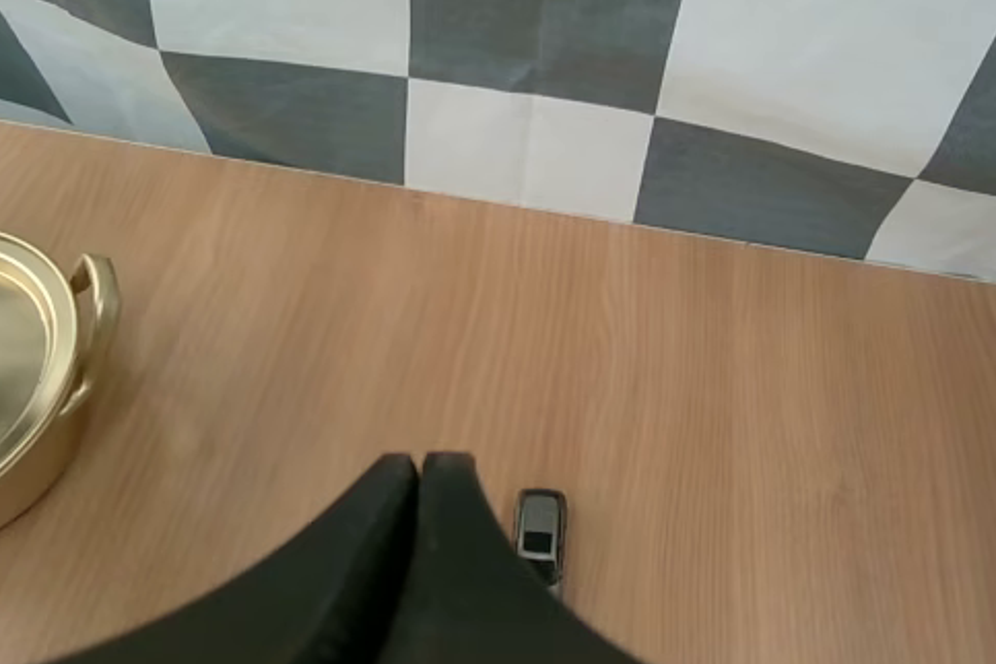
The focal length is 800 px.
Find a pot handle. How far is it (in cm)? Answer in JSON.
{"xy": [93, 273], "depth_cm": 38.0}
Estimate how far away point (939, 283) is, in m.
0.520
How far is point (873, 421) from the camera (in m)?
0.460
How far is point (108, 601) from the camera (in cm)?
38.0
